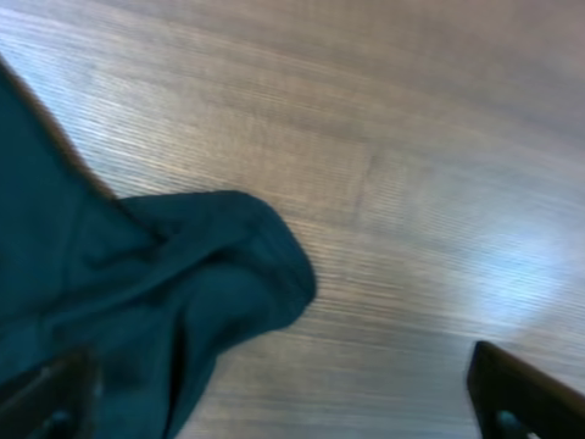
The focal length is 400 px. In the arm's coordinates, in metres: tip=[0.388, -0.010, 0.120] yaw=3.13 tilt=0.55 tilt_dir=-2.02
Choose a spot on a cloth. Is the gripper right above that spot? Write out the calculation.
Cloth: pixel (46, 268)
Spot straight below the gripper: (229, 291)
Offset right in the picture ~ -0.091 m
Offset up in the picture ~ 0.012 m
Picture right, in the arm's axes = (cos(yaw), sin(yaw)) = (cos(3.13), sin(3.13)) = (-1.000, 0.012)
Picture up, in the arm's axes = (-sin(yaw), cos(yaw)) = (-0.012, -1.000)
Move = offset right * picture right + offset up * picture up = -0.091 * (-1.000, 0.012) + 0.012 * (-0.012, -1.000) = (0.091, -0.013) m
Goal = tip + move = (0.388, -0.010) + (0.091, -0.013) = (0.479, -0.023) m
Distance to move = sqrt(0.091**2 + (-0.013)**2) = 0.092 m
Lined up (within 0.02 m)? 0.092 >= 0.02, so no
